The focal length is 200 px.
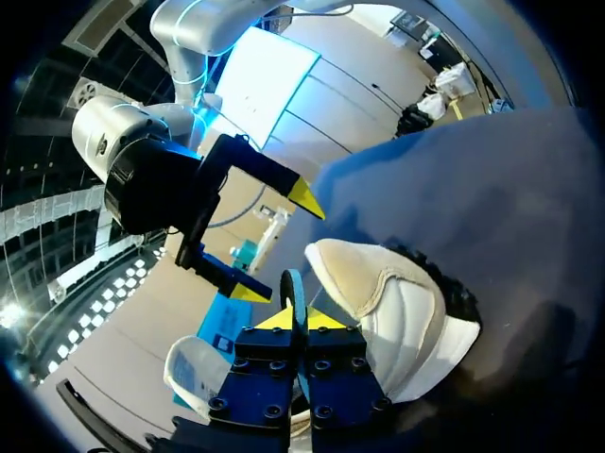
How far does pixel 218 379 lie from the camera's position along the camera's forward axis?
0.390 feet

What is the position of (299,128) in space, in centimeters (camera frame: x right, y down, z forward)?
(-2.0, -107.4, 190.3)

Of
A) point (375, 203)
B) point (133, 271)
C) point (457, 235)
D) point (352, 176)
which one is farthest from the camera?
point (133, 271)

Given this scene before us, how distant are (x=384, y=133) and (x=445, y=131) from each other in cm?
210.3

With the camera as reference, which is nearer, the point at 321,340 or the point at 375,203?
the point at 321,340

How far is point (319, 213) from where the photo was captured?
0.516 ft

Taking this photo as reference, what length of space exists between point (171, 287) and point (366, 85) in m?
3.445

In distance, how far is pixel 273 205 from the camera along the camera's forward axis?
2.222 meters

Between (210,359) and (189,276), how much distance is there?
2.846 metres

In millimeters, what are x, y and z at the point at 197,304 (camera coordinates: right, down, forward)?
(-1337, 943, 2201)

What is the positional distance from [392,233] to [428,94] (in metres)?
2.577

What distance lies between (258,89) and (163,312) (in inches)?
99.40

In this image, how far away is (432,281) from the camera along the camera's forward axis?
0.292 feet

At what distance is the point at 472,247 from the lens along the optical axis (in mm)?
122

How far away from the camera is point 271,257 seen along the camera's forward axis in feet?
2.769

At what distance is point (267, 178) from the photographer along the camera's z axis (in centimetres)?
15.4

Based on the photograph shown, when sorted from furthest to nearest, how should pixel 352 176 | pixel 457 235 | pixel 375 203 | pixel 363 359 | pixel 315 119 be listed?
pixel 315 119 → pixel 352 176 → pixel 375 203 → pixel 457 235 → pixel 363 359

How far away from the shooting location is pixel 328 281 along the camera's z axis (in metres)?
0.080

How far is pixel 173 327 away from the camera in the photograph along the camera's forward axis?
1.748 metres

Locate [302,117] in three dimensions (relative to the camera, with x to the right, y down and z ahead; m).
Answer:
(0.020, -1.198, 1.864)

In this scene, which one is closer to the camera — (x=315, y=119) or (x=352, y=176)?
(x=352, y=176)

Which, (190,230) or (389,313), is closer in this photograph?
(389,313)

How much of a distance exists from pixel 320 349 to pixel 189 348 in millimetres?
111
